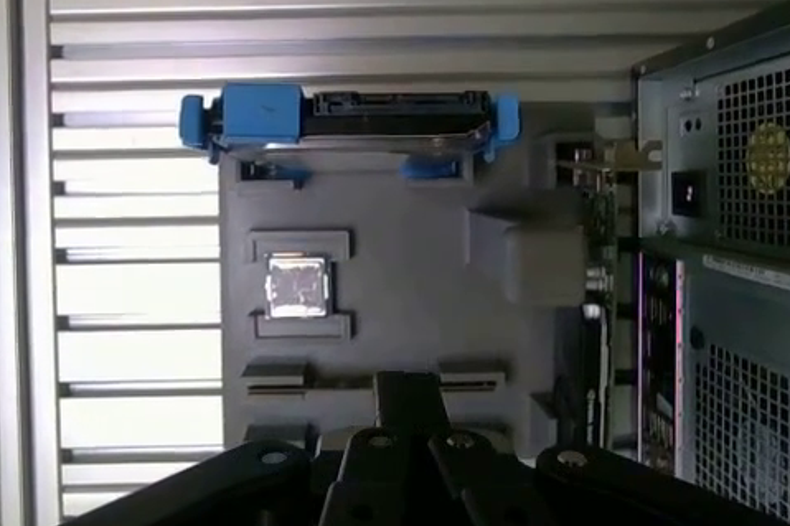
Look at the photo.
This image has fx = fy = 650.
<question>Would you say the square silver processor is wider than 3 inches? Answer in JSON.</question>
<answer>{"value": false}</answer>
